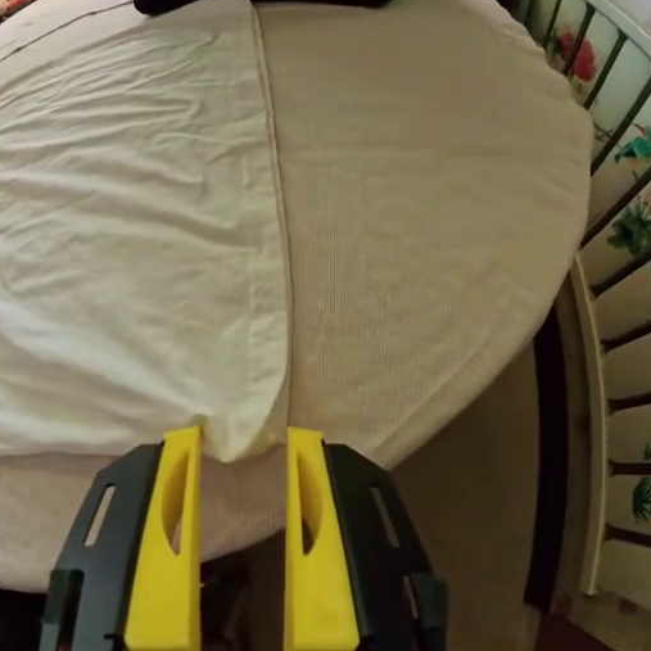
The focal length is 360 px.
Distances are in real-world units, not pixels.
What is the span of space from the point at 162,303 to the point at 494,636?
1.30 metres

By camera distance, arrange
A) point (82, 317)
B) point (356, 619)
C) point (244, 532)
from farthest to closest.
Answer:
point (82, 317)
point (244, 532)
point (356, 619)

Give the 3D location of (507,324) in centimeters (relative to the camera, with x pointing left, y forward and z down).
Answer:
(-12.0, 23.0, -0.7)

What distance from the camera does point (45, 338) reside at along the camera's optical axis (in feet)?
0.70

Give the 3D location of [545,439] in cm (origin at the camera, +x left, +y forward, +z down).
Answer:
(-70.2, 100.4, 29.5)

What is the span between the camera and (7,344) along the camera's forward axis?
21.2 cm

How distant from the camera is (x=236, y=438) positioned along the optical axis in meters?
0.19

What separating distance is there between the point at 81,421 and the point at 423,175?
30.0 centimetres

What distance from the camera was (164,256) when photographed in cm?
23.6

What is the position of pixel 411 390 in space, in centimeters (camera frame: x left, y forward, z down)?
(-5.1, 21.0, 3.6)

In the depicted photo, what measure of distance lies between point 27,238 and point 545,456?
50.23 inches

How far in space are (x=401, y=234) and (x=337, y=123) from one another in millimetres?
117

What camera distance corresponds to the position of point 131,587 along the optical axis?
0.161ft

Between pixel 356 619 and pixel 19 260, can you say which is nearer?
pixel 356 619

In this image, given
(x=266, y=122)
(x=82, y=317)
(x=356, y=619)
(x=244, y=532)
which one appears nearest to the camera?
(x=356, y=619)

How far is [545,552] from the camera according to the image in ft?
2.77

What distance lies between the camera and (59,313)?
22.0cm

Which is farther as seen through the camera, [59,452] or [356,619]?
[59,452]

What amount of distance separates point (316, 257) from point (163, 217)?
115 mm

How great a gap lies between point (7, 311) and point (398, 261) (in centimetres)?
30.0

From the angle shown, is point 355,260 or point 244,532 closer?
point 244,532

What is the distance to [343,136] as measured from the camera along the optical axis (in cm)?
28.2

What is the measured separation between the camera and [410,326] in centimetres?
22.5
